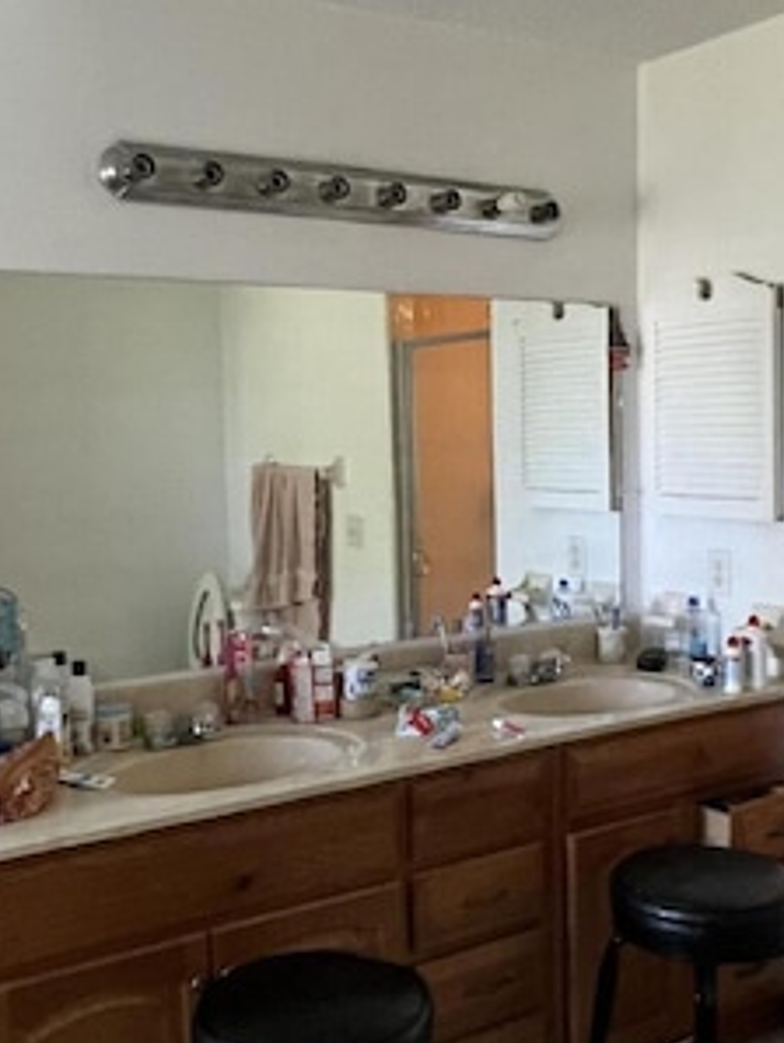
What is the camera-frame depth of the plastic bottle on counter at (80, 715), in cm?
229.7
